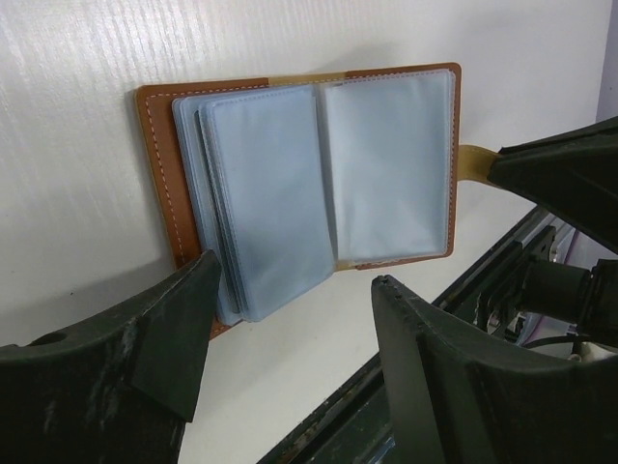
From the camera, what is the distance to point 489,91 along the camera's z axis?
0.31 meters

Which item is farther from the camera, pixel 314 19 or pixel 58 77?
pixel 314 19

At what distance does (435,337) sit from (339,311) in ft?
0.50

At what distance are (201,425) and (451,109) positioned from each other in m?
0.19

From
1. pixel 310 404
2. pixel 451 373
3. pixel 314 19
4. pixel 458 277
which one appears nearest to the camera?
pixel 451 373

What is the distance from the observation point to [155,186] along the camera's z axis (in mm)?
137

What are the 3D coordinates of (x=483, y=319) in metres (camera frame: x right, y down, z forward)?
(0.178, 0.086, 0.389)

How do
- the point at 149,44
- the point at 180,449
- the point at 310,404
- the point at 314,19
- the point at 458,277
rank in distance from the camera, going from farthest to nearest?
the point at 458,277 → the point at 310,404 → the point at 314,19 → the point at 149,44 → the point at 180,449

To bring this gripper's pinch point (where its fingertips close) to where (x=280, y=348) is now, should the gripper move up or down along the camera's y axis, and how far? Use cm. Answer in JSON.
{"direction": "down", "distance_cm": 4.2}

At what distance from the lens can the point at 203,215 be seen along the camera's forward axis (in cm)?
14.7

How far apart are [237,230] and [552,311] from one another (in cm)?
39.8

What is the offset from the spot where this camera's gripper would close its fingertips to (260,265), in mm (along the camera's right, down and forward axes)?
(-16, -6, 15)

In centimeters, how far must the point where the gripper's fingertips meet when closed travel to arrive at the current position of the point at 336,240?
5.3

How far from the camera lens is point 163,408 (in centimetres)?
9.5

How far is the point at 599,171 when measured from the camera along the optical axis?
0.570ft

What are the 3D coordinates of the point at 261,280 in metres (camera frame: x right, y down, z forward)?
(-0.022, 0.019, 0.166)

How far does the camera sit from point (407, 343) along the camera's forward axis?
3.91 inches

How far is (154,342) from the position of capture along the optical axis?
3.56 inches

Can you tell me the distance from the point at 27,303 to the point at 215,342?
0.08 meters

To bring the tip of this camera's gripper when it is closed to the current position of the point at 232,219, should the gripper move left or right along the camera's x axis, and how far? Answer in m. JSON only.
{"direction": "left", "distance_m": 0.025}

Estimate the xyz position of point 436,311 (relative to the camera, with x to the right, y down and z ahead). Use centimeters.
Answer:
(3.4, 2.1, 10.3)

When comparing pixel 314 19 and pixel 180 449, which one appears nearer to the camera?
pixel 180 449

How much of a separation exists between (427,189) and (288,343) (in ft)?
0.36

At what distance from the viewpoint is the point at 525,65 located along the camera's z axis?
34.8 centimetres

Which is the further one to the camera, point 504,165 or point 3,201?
point 504,165

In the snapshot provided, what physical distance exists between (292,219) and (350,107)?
59mm

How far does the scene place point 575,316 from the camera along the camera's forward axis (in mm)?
388
